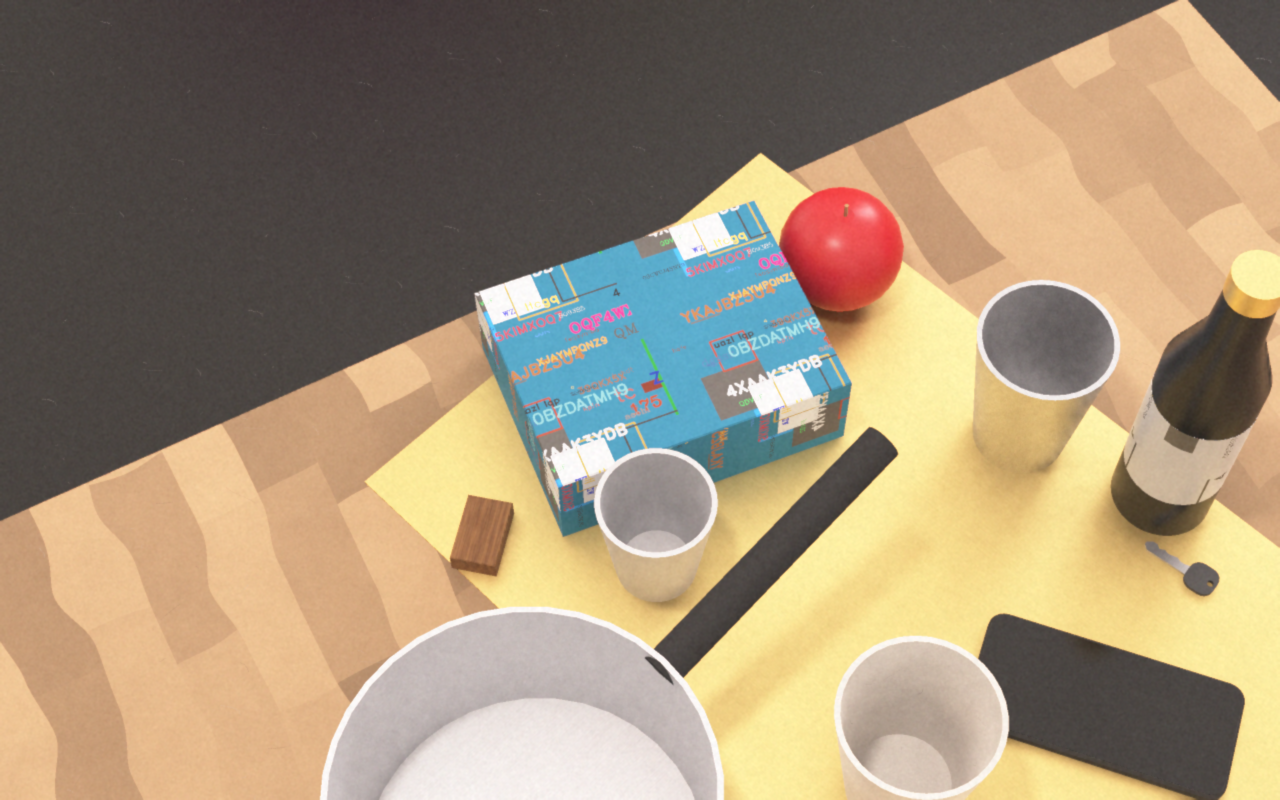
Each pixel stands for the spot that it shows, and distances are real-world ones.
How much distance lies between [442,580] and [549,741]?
122 millimetres

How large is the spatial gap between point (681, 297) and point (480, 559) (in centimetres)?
19.8

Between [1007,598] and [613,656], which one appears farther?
[1007,598]

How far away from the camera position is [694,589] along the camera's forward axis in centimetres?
114.7

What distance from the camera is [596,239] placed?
209.0cm

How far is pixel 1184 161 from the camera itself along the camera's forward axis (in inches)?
51.41

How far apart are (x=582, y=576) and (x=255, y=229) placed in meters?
1.062

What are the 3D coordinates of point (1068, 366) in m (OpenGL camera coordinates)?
(0.256, 0.020, -1.167)

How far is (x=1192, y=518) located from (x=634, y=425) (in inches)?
13.11

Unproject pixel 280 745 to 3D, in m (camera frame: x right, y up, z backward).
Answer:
(-0.203, -0.195, -1.102)

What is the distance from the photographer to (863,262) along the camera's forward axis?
3.908 ft

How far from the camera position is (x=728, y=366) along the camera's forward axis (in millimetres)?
1150

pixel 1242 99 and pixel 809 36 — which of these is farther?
pixel 809 36

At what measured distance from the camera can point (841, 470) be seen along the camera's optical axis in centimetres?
102.8

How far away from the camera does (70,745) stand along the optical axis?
3.618 ft

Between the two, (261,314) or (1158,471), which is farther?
(261,314)

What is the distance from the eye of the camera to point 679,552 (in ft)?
3.512
